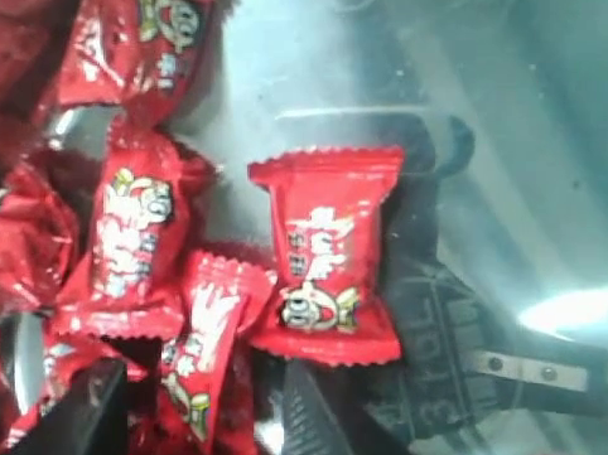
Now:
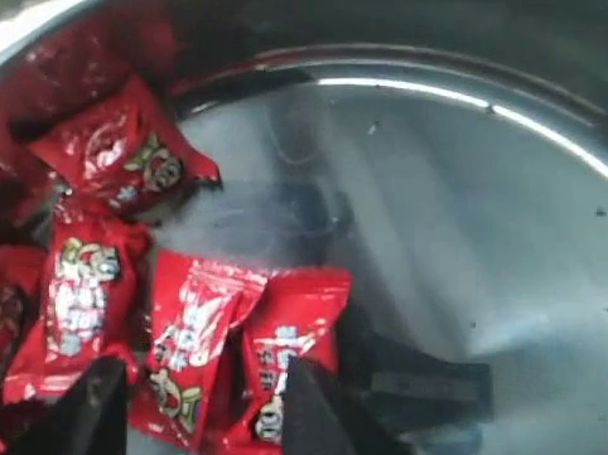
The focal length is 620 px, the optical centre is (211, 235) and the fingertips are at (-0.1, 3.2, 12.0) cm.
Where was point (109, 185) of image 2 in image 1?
[146, 69]
